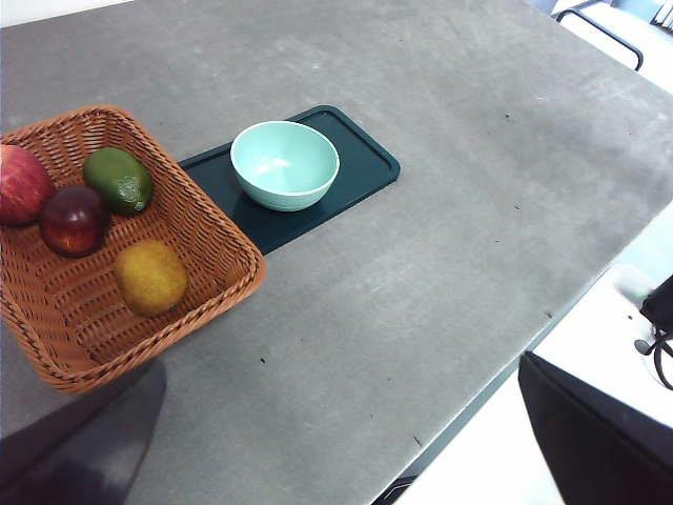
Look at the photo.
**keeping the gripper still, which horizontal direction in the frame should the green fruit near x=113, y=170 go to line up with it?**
Right.

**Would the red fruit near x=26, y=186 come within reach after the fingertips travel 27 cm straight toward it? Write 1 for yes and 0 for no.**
0

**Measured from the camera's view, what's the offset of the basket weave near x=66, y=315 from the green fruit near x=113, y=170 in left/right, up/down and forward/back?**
2.2 cm to the left / 13.7 cm down / 4.0 cm back.

